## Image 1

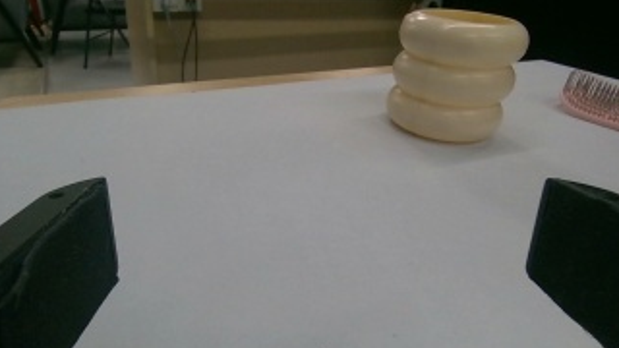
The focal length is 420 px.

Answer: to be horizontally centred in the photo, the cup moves left.
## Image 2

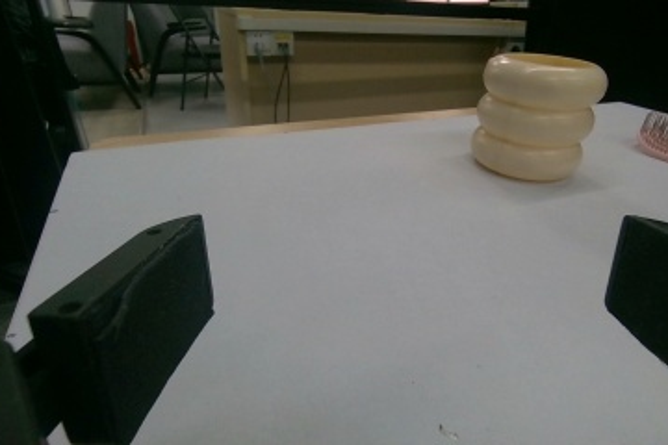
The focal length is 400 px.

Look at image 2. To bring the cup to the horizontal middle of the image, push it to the left.
